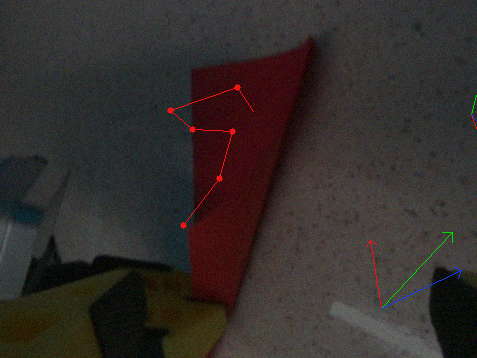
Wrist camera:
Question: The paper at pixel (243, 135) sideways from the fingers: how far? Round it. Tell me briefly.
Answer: Estimate: 2 cm left.

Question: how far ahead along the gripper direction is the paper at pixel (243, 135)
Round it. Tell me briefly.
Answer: Approximately 12 cm.

